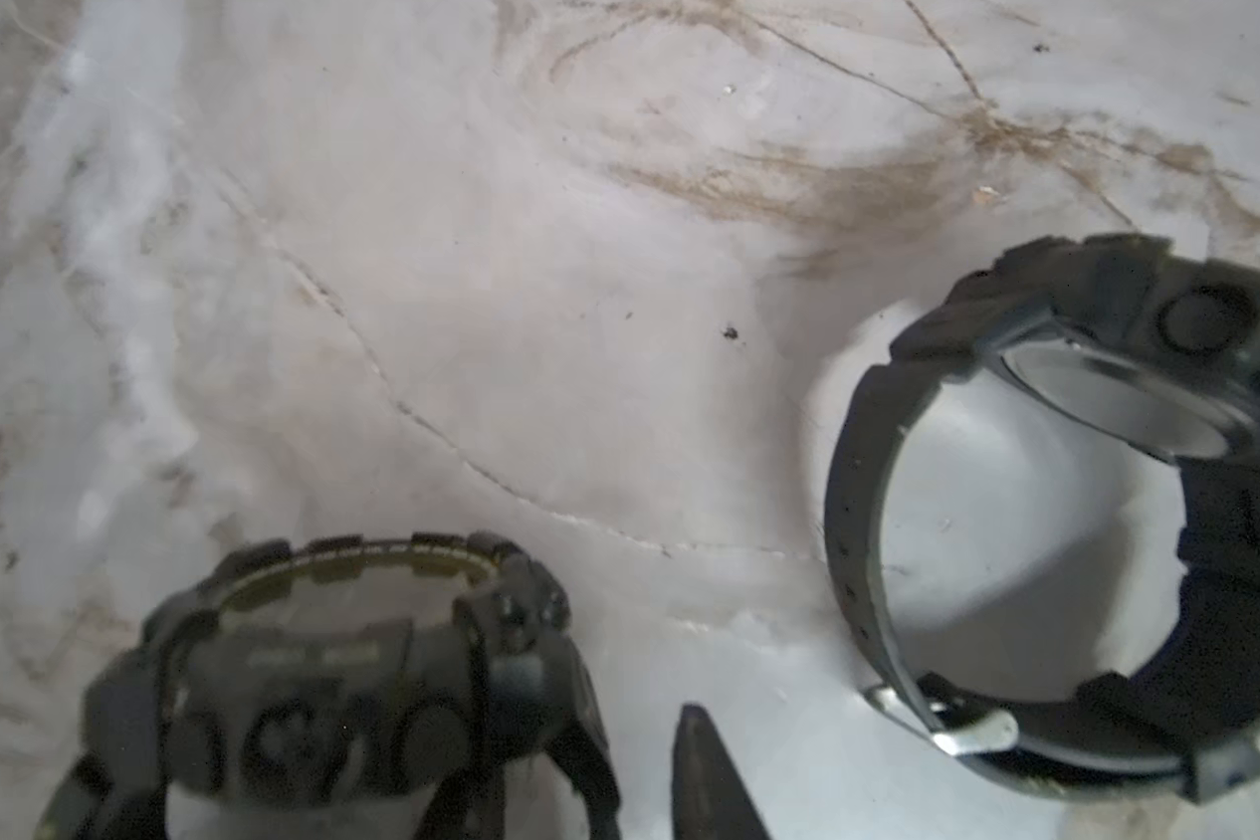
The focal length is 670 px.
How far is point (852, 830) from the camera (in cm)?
11.7
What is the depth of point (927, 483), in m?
0.129
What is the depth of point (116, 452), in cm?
11.9
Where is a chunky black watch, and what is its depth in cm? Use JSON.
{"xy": [1179, 354], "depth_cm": 9.2}
